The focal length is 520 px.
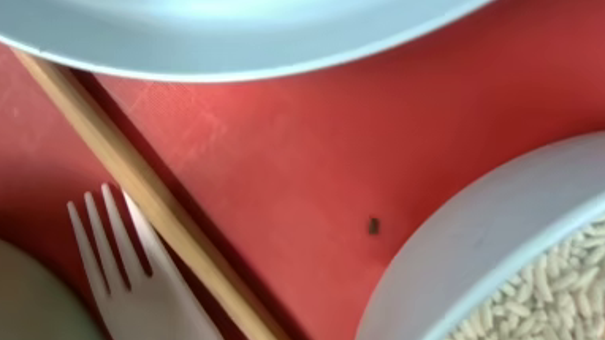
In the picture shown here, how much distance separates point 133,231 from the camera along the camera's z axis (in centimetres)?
12.5

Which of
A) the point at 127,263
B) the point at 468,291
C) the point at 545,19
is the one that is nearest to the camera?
the point at 468,291

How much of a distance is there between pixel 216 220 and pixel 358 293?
0.037 metres

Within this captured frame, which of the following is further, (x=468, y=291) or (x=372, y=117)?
(x=372, y=117)

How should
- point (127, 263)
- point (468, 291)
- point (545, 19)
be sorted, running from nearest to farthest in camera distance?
point (468, 291) → point (545, 19) → point (127, 263)

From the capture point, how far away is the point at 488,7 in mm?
96

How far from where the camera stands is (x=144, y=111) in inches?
4.56

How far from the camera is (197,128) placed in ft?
0.375

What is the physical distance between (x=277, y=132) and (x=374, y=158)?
0.021m

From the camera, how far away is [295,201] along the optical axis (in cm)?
11.4

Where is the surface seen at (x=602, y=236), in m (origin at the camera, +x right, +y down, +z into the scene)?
(0.061, 0.014, 0.100)

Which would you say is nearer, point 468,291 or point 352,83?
point 468,291

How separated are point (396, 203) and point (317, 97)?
0.092ft

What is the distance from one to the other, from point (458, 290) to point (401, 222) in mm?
45

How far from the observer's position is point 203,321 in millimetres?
126

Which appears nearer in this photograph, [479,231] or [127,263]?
[479,231]

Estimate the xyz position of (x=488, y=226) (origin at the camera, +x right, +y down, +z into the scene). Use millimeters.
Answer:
(28, 9, 75)

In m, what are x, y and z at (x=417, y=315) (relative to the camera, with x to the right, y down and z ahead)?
(0.016, 0.021, 0.071)

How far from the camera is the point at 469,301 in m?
0.063

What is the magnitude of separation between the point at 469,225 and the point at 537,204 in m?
0.014

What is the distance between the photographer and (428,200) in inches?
4.25

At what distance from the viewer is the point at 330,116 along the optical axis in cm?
10.8
